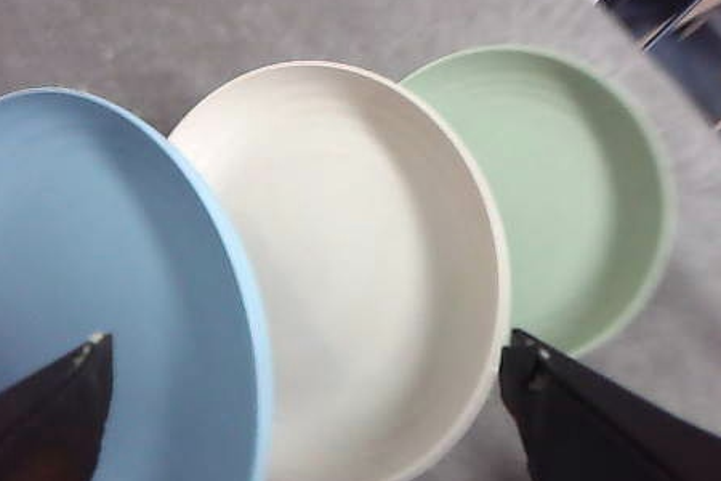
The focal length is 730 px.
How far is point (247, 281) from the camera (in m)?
0.229
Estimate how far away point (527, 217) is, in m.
0.450
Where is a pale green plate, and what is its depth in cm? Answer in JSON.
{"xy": [566, 153], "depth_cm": 44.8}
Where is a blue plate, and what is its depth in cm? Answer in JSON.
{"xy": [58, 225], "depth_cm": 29.2}
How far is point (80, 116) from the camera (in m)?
0.270
